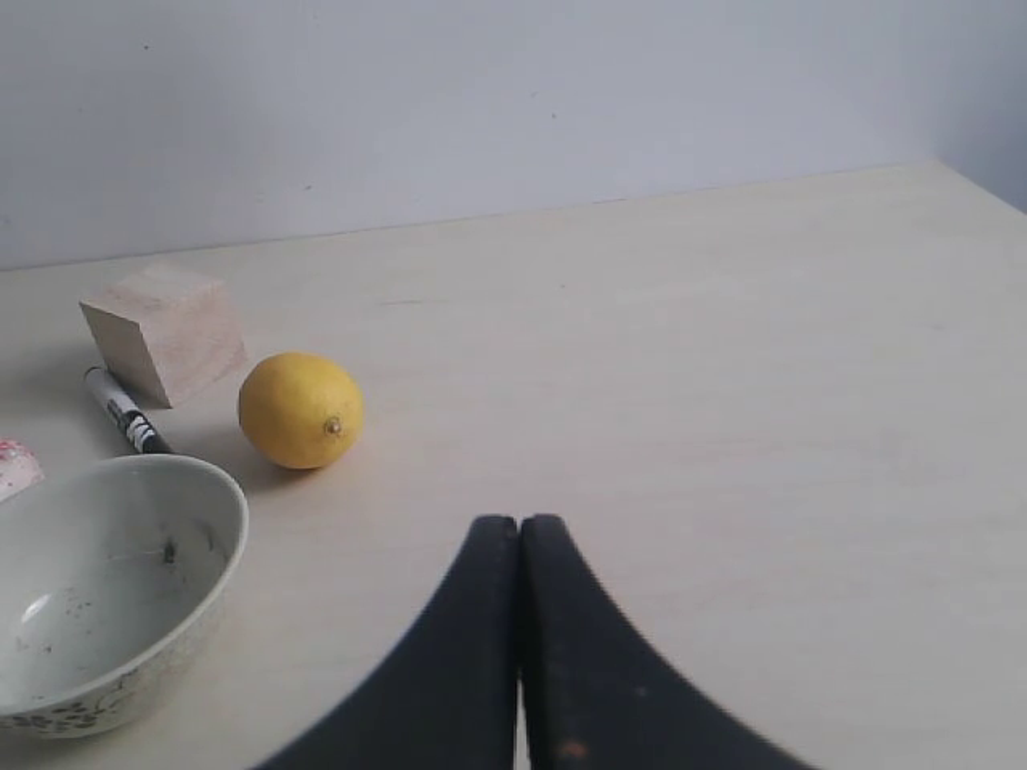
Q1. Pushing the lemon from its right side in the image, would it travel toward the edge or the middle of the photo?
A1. the edge

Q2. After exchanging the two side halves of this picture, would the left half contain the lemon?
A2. no

